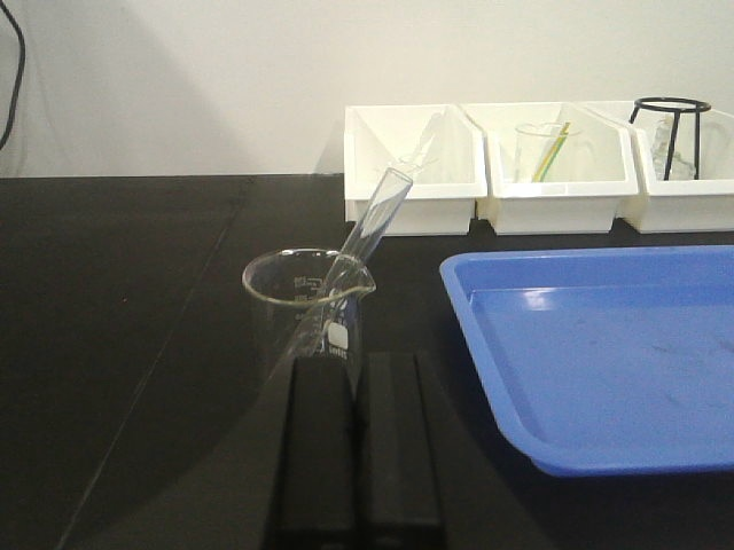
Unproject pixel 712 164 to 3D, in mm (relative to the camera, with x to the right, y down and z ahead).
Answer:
(450, -107, 702)

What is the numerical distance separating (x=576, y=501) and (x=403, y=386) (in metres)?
0.261

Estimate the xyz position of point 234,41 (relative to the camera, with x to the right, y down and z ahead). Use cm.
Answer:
(-16.7, -29.9, 81.0)

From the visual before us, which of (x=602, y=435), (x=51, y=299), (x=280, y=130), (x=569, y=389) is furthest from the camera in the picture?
(x=280, y=130)

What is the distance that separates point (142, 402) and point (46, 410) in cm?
6.3

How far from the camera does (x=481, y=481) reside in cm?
7.7

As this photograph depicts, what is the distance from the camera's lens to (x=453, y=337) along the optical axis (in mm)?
451

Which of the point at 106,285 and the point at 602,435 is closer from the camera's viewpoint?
the point at 602,435

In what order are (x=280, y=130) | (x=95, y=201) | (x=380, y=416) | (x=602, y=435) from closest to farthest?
(x=380, y=416) → (x=602, y=435) → (x=95, y=201) → (x=280, y=130)

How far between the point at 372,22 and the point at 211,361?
0.564m

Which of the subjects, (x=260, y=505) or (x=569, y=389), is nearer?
(x=260, y=505)

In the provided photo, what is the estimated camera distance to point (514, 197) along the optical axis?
23.39 inches

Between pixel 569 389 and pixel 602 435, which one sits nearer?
pixel 602 435

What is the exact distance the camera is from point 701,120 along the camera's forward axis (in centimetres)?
71.7

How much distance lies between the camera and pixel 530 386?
1.274ft

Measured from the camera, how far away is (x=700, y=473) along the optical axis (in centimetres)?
31.8

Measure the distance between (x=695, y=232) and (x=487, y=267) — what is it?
0.951 ft

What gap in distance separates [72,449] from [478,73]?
70.5cm

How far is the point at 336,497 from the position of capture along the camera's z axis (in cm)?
7.6

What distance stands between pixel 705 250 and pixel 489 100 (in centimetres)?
41.1

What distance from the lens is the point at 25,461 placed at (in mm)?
341

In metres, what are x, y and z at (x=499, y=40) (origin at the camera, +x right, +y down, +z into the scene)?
(0.211, -0.299, 0.803)

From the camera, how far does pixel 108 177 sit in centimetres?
88.8
